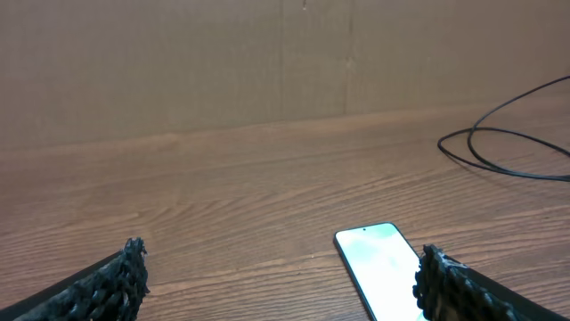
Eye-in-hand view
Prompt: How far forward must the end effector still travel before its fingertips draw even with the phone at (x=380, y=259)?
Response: The phone at (x=380, y=259): 15.0 cm.

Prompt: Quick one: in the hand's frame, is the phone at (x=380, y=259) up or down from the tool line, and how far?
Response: Move the gripper 14.9 cm down.

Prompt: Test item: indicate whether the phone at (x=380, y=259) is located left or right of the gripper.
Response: Going by the photo, right.

